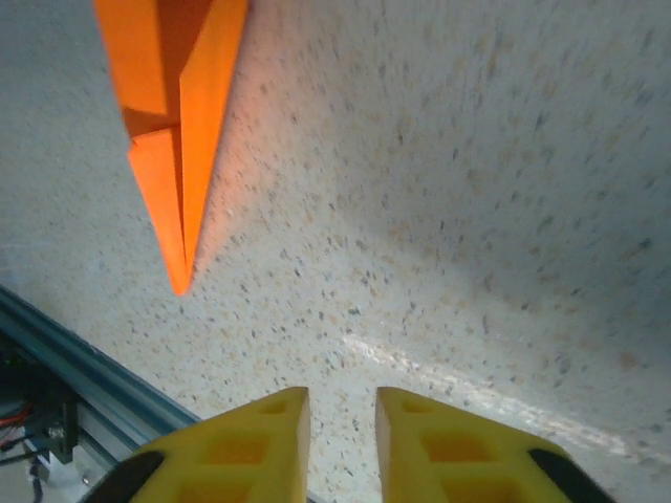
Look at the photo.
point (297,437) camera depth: 0.07 meters
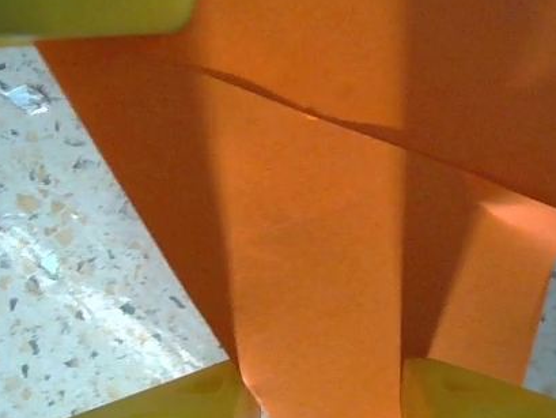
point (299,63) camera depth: 0.08 meters
